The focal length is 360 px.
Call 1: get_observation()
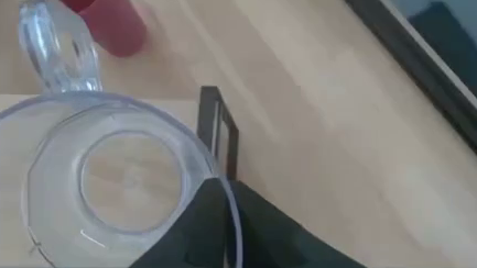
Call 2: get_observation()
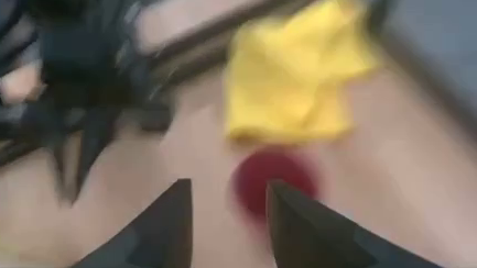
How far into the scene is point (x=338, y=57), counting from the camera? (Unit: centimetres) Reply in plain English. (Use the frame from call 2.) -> Seen from the camera, point (x=338, y=57) lies at a depth of 51.9 centimetres.
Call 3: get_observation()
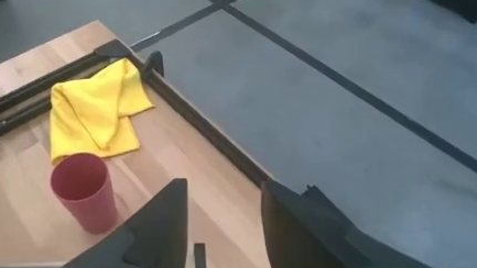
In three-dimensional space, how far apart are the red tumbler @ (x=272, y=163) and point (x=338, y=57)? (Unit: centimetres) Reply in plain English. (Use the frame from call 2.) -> The actual distance between the red tumbler @ (x=272, y=163) and point (x=338, y=57) is close to 24.8 centimetres.
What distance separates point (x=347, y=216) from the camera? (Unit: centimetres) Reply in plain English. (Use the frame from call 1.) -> The distance from the camera to point (x=347, y=216) is 40.0 centimetres.
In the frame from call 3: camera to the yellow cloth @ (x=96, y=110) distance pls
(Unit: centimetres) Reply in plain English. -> The range from the camera to the yellow cloth @ (x=96, y=110) is 64.9 centimetres.
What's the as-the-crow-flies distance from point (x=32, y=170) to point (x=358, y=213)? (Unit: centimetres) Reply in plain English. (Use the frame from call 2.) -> The estimated distance from point (x=358, y=213) to point (x=32, y=170) is 45.4 centimetres.
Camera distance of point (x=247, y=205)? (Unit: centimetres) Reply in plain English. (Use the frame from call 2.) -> The camera's distance to point (x=247, y=205) comes out to 32.8 centimetres.
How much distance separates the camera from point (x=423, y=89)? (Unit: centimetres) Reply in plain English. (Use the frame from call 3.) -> The range from the camera to point (x=423, y=89) is 227.8 centimetres.
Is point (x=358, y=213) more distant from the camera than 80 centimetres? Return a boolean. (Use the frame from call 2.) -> False
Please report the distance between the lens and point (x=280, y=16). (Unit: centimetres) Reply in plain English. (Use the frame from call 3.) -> Point (x=280, y=16) lies at roughly 262.0 centimetres from the camera.
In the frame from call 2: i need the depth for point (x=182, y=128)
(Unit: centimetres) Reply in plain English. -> The scene depth at point (x=182, y=128) is 50.8 centimetres.
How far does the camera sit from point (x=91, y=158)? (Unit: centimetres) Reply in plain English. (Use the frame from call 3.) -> The distance between the lens and point (x=91, y=158) is 47.9 centimetres.
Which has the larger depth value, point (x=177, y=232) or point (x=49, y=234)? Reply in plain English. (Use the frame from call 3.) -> When point (x=177, y=232) and point (x=49, y=234) are compared by camera distance, the farther is point (x=49, y=234).
